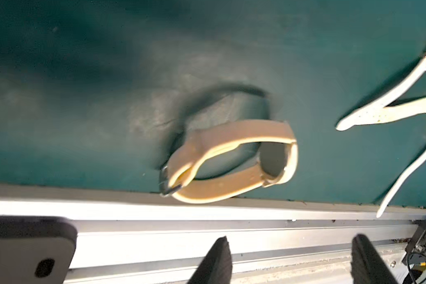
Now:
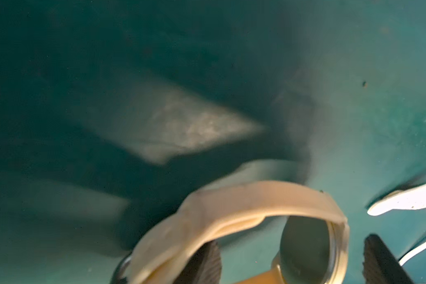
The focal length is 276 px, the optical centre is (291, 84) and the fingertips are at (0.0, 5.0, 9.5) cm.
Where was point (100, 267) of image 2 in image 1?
[149, 172]
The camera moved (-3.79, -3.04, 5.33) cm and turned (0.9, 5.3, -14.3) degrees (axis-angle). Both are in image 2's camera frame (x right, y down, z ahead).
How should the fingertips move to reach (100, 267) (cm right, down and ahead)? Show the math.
In image 1: (149, 172)
Lens distortion: small
Without the rotation = (149, 172) rotated by (-0.9, -5.3, 14.3) degrees = (95, 138)
Parallax in y = 138 - 267 = -129 px
Pixels from centre = 138 - 84 = 54 px
Depth = (focal length * move down - pixels from centre * move ahead) / parallax = (276 * (-3.04) - 54 * 5.33) / (-129) = (-839.04 - 287.82) / (-129) = -1126.86 / (-129) = 8.7 cm
Right of the camera ~ -6.1 cm
Down from the camera ~ 5.4 cm
Offset = (right, down, depth) - fingertips = (-6.1, 5.4, 8.7) - (0.0, 5.0, 9.5) = (-6.1, 0.4, -0.8) cm
Is that point where the fingertips would close? no
